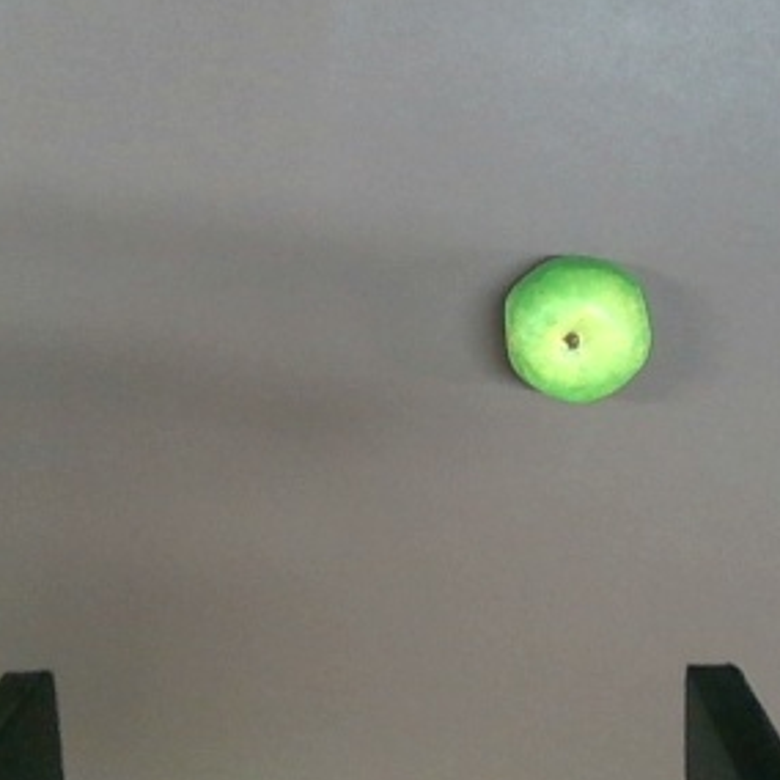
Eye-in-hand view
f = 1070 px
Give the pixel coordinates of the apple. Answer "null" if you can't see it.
<580, 325>
